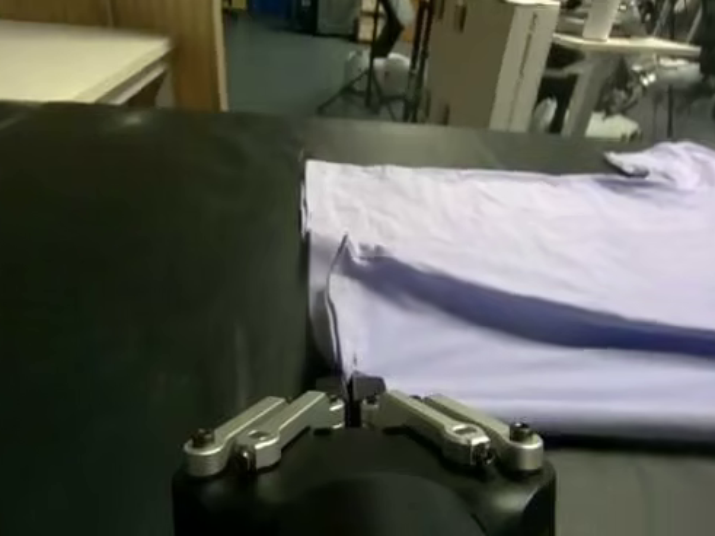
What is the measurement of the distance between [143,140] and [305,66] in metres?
4.300

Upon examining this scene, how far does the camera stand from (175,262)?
1.020 ft

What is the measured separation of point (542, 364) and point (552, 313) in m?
0.033

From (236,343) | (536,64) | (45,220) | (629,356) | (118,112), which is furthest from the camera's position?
(536,64)

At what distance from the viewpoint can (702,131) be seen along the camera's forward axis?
3425 mm

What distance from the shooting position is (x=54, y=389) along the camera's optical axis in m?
0.217

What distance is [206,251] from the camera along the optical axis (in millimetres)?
326

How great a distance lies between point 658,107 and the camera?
3827 millimetres

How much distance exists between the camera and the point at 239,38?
5288 millimetres

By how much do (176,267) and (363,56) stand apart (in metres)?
3.825

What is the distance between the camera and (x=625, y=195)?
45.3cm

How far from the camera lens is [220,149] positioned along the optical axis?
18.68 inches

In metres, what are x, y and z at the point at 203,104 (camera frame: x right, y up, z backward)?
(-0.351, 0.370, -1.061)

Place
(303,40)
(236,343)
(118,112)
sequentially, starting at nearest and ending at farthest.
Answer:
(236,343) < (118,112) < (303,40)

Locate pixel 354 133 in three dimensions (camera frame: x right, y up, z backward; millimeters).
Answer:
(-4, 153, -546)

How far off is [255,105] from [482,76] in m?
2.299

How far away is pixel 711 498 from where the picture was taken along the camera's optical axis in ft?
0.687

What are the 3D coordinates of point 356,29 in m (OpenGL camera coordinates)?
(-0.027, 2.791, -5.613)

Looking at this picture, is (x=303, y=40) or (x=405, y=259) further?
(x=303, y=40)

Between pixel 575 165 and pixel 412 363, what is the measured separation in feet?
1.206

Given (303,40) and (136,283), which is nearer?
(136,283)

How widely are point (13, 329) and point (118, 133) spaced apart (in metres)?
0.305

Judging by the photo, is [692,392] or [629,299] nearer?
[692,392]
